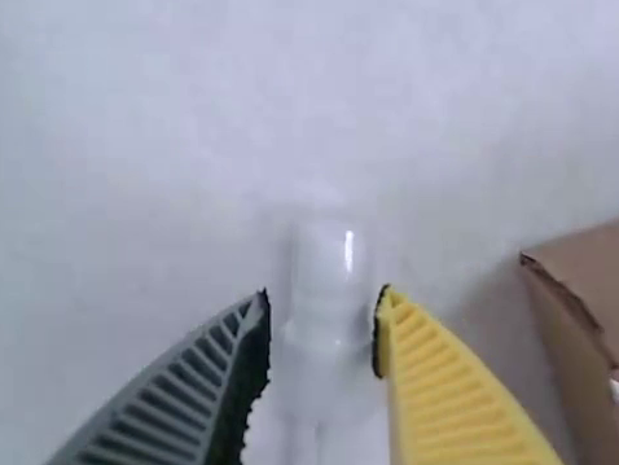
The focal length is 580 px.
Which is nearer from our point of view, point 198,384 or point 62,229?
point 198,384

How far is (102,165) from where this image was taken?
0.445 ft

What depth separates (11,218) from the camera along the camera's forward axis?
0.455 ft

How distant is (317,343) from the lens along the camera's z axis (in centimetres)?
14.0

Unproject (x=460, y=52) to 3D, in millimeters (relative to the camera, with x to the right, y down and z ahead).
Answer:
(33, -40, 129)

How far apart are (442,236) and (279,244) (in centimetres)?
3.9

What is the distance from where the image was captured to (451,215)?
5.41 inches

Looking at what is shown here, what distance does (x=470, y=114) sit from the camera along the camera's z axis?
0.433 feet

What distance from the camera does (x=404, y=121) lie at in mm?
132

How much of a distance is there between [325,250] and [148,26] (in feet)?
0.211

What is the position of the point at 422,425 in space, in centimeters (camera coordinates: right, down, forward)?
(1.8, 3.1, 9.4)

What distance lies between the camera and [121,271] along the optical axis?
14.1cm

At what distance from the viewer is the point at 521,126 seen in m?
0.132

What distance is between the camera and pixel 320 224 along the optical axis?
0.452ft

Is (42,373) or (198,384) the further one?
(42,373)

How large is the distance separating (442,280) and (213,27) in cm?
7.9

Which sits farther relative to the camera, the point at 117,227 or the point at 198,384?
the point at 117,227

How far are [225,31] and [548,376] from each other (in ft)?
0.371

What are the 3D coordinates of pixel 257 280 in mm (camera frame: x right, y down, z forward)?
(-13, 12, 141)

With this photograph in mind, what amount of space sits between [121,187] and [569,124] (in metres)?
0.104

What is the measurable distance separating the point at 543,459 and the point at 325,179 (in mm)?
74
